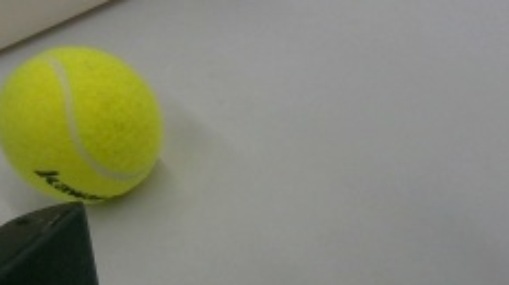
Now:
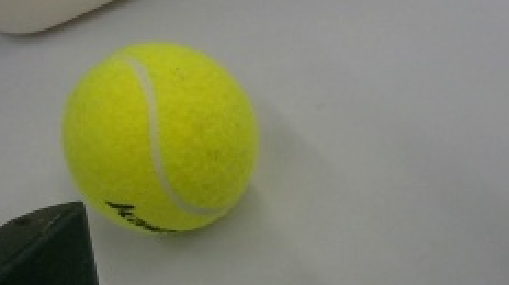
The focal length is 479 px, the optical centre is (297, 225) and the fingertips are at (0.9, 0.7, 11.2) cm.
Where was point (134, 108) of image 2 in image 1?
[52, 91]
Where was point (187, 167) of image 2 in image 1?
[98, 135]
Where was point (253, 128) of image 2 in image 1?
[154, 109]
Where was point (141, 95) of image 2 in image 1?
[57, 81]
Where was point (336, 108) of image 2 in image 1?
[236, 102]
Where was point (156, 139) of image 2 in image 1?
[71, 114]
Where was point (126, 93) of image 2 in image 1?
[44, 81]
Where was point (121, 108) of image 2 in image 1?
[41, 92]
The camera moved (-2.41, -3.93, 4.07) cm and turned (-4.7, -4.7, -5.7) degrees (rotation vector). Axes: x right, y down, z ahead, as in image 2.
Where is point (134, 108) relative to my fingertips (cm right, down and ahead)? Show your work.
Match in image 1: (52, 91)
Lens distortion: small
Without the rotation = (52, 91) rotated by (4.7, 4.7, 5.7) degrees = (110, 32)
Shift in y = 32 - 108 = -76 px
Pixels from centre = 32 - 225 = -193 px
Depth = (focal length * move down - pixels from centre * move ahead) / shift = (479 * (-3.93) - (-193) * 4.07) / (-76) = (-1882.47 - (-785.51)) / (-76) = -1096.96 / (-76) = 14.4 cm
Right of the camera = (x - centre x) * depth / focal length = (134 - 297) * 14.4 / 479 = -4.9 cm
Down from the camera = (y - centre y) * depth / focal length = (108 - 225) * 14.4 / 479 = -3.5 cm
Offset = (right, down, depth) - fingertips = (-4.9, -3.5, 14.4) - (0.9, 0.7, 11.2) = (-5.8, -4.2, 3.2) cm
Would closing now pinch that exact spot? no
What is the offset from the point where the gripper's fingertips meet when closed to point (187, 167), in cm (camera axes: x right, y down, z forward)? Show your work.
Match in image 1: (98, 135)
Lens distortion: small
Without the rotation = (98, 135) rotated by (4.7, 4.7, 5.7) degrees = (151, 80)
Shift in y = 80 - 167 = -87 px
Pixels from centre = 80 - 225 = -145 px
Depth = (focal length * move down - pixels from centre * move ahead) / shift = (479 * (-3.93) - (-145) * 4.07) / (-87) = (-1882.47 - (-590.15)) / (-87) = -1292.32 / (-87) = 14.9 cm
Right of the camera = (x - centre x) * depth / focal length = (187 - 297) * 14.9 / 479 = -3.4 cm
Down from the camera = (y - centre y) * depth / focal length = (167 - 225) * 14.9 / 479 = -1.8 cm
Offset = (right, down, depth) - fingertips = (-3.4, -1.8, 14.9) - (0.9, 0.7, 11.2) = (-4.3, -2.5, 3.7) cm
Would closing now pinch that exact spot? no
